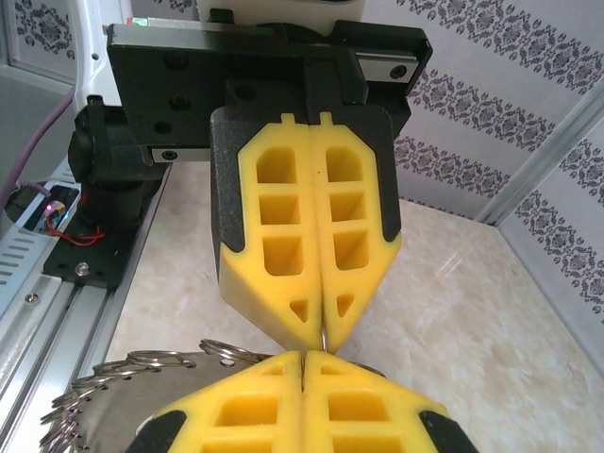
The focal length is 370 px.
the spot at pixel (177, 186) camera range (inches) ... 20.7
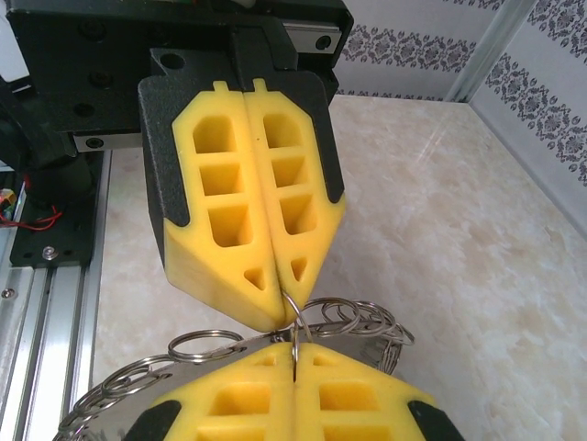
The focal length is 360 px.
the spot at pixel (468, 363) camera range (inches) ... 15.5
